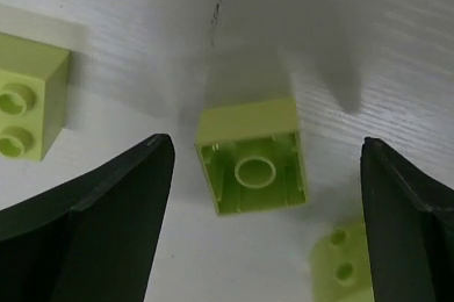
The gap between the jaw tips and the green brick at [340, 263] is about 62mm.
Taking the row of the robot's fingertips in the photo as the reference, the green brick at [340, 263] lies below it.
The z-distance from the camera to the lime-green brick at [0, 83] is 128mm.
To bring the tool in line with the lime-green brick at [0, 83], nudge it left.
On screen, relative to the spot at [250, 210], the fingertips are higher.
